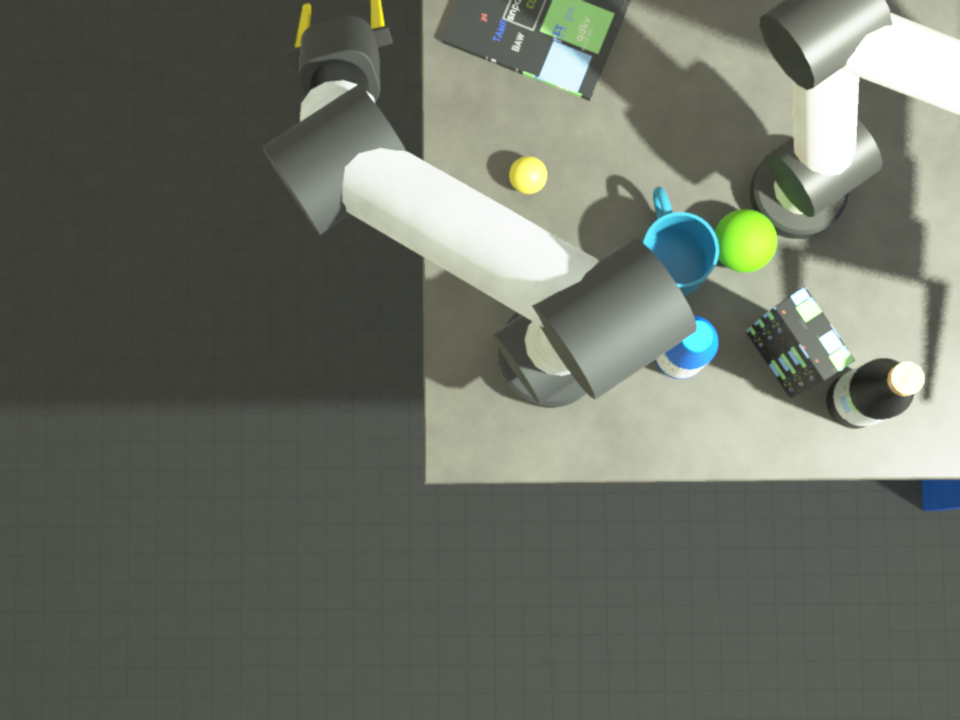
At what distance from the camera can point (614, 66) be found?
6.223 feet

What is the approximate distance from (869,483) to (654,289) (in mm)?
1612

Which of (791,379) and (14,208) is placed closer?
(791,379)

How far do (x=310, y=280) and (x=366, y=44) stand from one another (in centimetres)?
133.6

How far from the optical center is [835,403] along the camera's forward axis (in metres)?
1.811

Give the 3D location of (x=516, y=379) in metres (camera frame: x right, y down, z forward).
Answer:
(0.038, 0.020, 1.822)

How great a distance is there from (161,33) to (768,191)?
4.473 feet

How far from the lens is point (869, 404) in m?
1.704

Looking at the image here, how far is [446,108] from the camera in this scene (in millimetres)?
1891

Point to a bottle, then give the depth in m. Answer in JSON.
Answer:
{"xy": [873, 392], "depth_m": 1.689}

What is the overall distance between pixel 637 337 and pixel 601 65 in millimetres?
679

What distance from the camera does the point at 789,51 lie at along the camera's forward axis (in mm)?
1489

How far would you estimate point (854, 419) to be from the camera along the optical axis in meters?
1.783

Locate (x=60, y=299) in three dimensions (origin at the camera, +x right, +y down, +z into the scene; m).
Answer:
(-0.677, -0.098, 2.817)

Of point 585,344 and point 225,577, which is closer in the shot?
point 585,344

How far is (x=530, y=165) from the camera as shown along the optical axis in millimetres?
1844

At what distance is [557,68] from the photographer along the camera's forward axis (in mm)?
1885

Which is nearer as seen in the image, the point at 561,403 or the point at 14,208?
the point at 561,403

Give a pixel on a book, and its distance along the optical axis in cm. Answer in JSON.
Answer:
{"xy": [541, 38], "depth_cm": 188.9}
